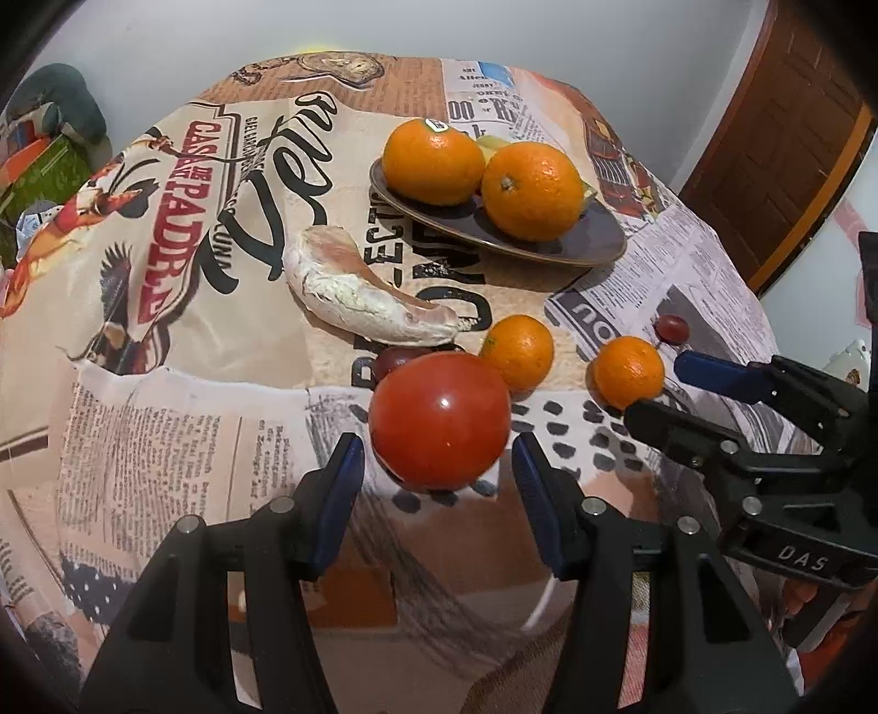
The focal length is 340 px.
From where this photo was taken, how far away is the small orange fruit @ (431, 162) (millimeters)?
Roughly 170 mm
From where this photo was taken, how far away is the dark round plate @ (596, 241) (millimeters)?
Roughly 214 mm
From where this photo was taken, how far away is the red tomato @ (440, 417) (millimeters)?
Roughly 98 mm
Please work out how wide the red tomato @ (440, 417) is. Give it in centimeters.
Roughly 4.6 cm
